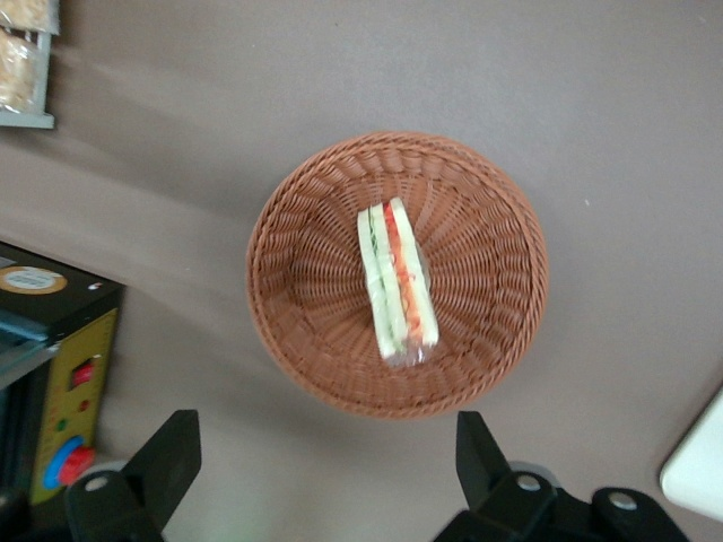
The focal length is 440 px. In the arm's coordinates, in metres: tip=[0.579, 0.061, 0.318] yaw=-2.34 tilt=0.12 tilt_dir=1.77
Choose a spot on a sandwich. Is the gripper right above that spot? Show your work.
Sandwich: at (395, 282)
Spot straight below the gripper: (367, 263)
Error right in the image ≈ 0.025 m
Error up in the image ≈ -0.013 m
Image right, in the arm's axes = (cos(yaw), sin(yaw)) = (cos(-2.34), sin(-2.34)) = (-0.696, -0.718)
Image up, in the arm's axes = (-sin(yaw), cos(yaw)) = (0.718, -0.696)
Move = error right * image right + error up * image up = 0.025 * (-0.696, -0.718) + (-0.013) * (0.718, -0.696) = (-0.027, -0.009) m
Target = tip + move = (0.579, 0.061) + (-0.027, -0.009) = (0.552, 0.052) m
Length of the move = sqrt((-0.027)^2 + (-0.009)^2) = 0.028 m
Lined up (within 0.02 m)? 0.028 >= 0.02, so no
